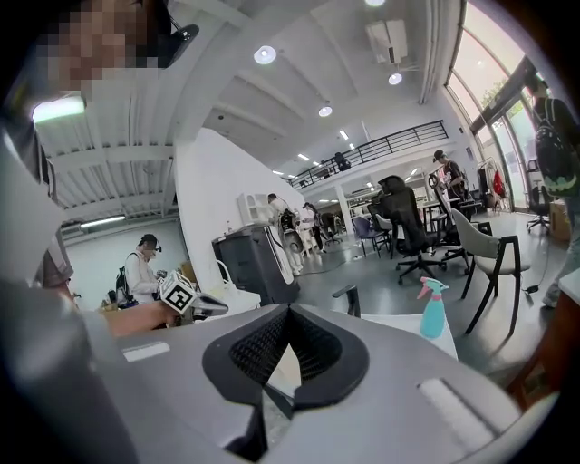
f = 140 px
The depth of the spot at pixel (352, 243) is 13 feet.
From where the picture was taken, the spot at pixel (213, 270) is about 5 feet away.
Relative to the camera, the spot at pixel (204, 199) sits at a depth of 5 feet.
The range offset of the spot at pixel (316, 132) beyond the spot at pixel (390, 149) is 5 feet.
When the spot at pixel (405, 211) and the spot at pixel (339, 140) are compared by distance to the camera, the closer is the spot at pixel (405, 211).
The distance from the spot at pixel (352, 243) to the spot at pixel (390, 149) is 14 feet.
